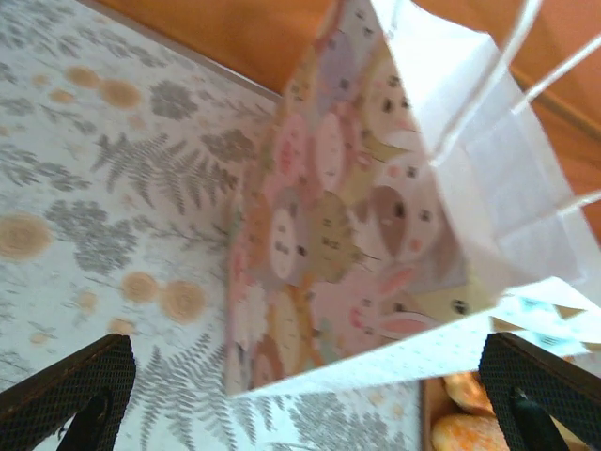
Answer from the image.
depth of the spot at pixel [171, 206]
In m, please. Roughly 0.382 meters.
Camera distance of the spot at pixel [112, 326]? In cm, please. Roughly 30.7 centimeters.
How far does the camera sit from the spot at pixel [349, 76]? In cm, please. Roughly 20.3 centimeters.
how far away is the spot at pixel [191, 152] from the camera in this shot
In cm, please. Roughly 42.3 centimeters.
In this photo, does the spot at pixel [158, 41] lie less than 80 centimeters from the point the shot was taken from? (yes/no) Yes.
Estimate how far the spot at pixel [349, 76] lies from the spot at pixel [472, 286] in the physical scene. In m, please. Roughly 0.133 meters.
